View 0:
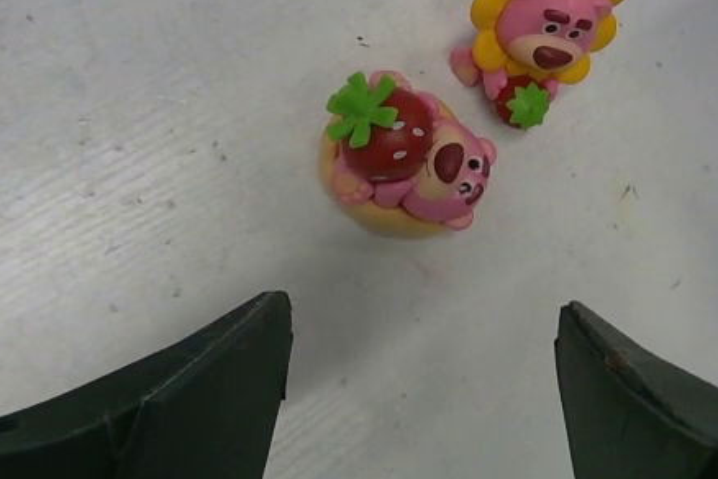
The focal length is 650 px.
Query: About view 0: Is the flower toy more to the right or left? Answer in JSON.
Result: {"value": "right"}
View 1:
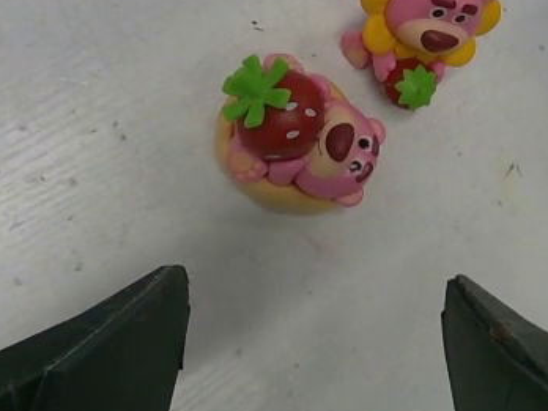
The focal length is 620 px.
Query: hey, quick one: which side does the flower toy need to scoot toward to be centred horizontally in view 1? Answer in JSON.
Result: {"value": "left"}
